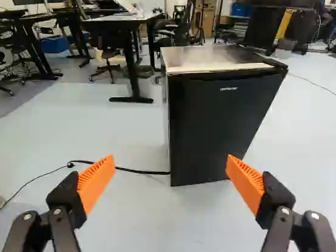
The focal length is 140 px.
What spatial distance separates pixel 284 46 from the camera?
311.6cm

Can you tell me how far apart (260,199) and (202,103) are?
1.640 feet

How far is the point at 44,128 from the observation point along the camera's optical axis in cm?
141.7

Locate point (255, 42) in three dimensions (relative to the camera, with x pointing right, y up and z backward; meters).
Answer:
(2.195, 2.090, -3.537)

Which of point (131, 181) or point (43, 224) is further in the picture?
point (131, 181)

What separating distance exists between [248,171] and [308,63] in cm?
440.7

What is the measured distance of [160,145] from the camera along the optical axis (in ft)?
4.000

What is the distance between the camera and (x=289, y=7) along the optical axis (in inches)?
95.87

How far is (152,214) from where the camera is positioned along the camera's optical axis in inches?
31.58

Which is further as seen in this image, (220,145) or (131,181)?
(131,181)

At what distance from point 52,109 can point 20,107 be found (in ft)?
1.426

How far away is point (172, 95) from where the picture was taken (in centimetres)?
55.3

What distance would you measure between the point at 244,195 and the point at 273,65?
62.5 cm

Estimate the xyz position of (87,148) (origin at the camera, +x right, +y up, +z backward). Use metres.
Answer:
(-0.667, -0.189, -1.207)

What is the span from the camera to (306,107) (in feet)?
5.479

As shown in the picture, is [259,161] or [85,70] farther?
[85,70]

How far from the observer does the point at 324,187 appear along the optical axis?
3.068 feet
